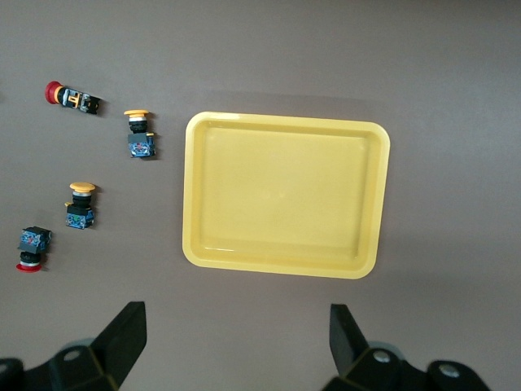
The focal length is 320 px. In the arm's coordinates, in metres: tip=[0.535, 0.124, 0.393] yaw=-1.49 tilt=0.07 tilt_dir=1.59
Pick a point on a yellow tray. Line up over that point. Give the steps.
Yellow tray: pixel (285, 122)
Going straight down, the gripper lands at: (269, 205)
Offset right in the picture: about 0.029 m
Offset up in the picture: about 0.140 m
Picture right, in the arm's axes = (cos(yaw), sin(yaw)) = (cos(-1.49), sin(-1.49)) = (0.081, -0.997)
Picture up, in the arm's axes = (-sin(yaw), cos(yaw)) = (0.997, 0.081)
Move = offset right * picture right + offset up * picture up = 0.029 * (0.081, -0.997) + 0.140 * (0.997, 0.081) = (0.142, -0.018) m
Target = tip + move = (0.535, 0.124) + (0.142, -0.018) = (0.677, 0.106) m
Length of the move = sqrt(0.142^2 + (-0.018)^2) = 0.143 m
Lined up before moving (within 0.02 m)? 0.143 >= 0.02, so no
